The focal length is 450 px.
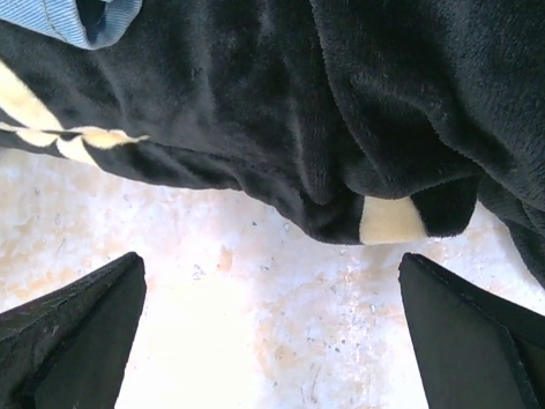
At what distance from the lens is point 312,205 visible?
0.798 ft

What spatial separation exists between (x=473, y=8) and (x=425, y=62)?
0.02 metres

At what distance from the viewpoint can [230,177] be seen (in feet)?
0.94

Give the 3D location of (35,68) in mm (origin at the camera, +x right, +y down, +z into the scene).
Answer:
(-122, -70, 233)

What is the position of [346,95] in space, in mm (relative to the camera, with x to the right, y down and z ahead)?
(27, -40, 165)

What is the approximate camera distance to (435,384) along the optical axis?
120 millimetres

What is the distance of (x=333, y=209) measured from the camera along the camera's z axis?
242 millimetres

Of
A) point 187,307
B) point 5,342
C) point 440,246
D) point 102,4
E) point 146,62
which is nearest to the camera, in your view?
point 5,342

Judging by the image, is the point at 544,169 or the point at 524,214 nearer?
the point at 544,169

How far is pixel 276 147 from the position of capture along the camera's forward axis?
0.22 metres

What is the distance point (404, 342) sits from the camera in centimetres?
30.1

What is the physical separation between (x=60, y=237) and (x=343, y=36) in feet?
1.17

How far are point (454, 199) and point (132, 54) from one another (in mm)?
163

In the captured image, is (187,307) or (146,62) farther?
(187,307)

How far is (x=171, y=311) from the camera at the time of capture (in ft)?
1.21

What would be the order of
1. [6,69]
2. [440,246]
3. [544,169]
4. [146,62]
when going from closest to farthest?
[544,169] < [146,62] < [6,69] < [440,246]

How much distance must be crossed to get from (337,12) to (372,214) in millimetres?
114

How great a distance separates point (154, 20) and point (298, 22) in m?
0.07

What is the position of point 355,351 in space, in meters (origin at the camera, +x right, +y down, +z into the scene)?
(0.058, 0.102, 0.313)

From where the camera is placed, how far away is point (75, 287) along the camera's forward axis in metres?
0.11

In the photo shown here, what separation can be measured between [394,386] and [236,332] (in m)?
0.12

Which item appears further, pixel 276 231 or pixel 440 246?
pixel 276 231

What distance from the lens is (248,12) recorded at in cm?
17.1
